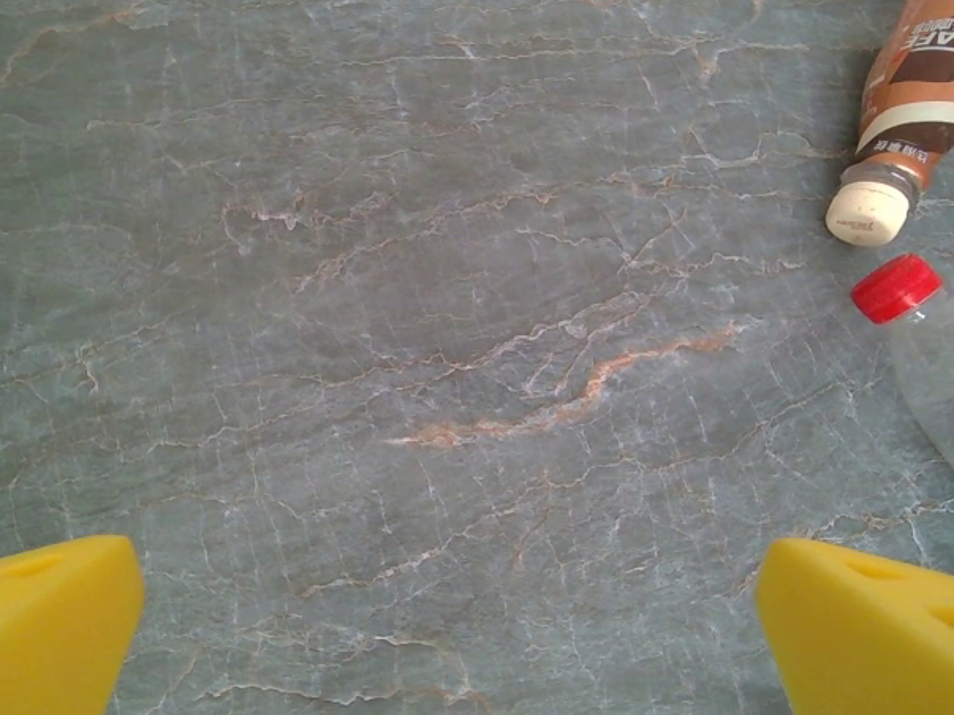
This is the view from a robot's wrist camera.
The camera sees the red cap at a depth of 271 millimetres.
To line the gripper up with the brown-red bottle, it needs to move 231 millimetres right.
The lateral correction needed for the red cap is to the right.
Along the gripper's pointing direction, the brown-red bottle lies ahead of the fingertips by 273 millimetres.
